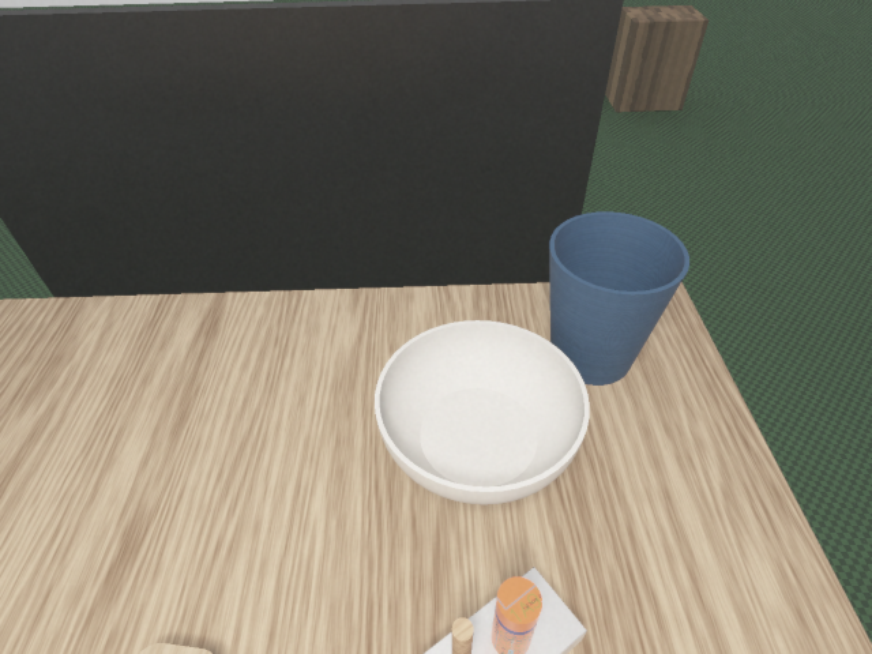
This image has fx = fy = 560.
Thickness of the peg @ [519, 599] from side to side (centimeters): 2
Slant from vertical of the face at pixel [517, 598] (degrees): 90
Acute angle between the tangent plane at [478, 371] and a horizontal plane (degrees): 44
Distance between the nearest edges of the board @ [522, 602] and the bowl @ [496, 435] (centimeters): 4
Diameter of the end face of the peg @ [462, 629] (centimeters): 1
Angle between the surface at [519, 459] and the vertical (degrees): 90
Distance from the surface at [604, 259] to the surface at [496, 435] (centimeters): 16
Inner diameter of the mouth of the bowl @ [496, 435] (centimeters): 13
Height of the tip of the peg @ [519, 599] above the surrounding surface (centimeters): 5
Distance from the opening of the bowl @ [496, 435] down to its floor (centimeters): 4
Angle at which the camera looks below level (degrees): 45
